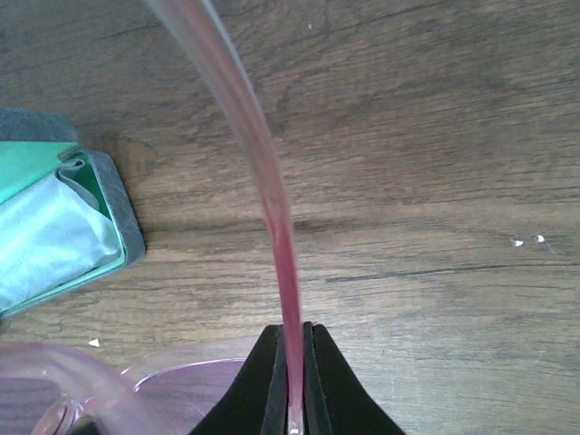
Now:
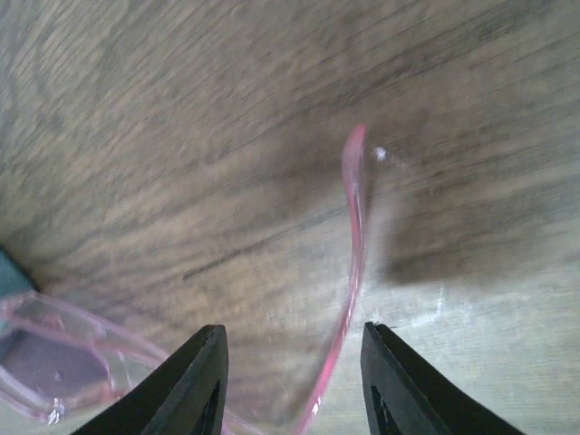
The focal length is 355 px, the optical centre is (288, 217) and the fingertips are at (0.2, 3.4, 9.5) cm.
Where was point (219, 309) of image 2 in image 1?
[345, 316]
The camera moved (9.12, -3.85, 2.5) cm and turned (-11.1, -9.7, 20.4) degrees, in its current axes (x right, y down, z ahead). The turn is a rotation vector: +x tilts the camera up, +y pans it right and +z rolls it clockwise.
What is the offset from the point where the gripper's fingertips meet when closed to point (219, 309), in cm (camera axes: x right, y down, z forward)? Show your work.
Same point in image 1: (345, 316)
Lens distortion: small
Without the rotation = (345, 316) rotated by (11.1, 9.7, -20.4) degrees = (425, 212)
Disparity in x = 425 - 219 = 206 px
Pixels from centre = 425 - 288 = 137 px
Depth = (focal length × move right - pixels from centre × move ahead) / disparity = (355 × 9.12 - 137 × 2.5) / 206 = (3237.6 - 342.5) / 206 = 2895.1 / 206 = 14.1 cm
Right of the camera = (x - centre x) × depth / focal length = (219 - 288) × 14.1 / 355 = -2.7 cm
Down from the camera = (y - centre y) × depth / focal length = (309 - 217) × 14.1 / 355 = 3.7 cm
From the fingertips = (right, down, depth) - fingertips = (-2.7, 3.7, 14.1) - (0.2, 3.4, 9.5) = (-2.9, 0.3, 4.6) cm
Would closing now pinch that exact spot? no
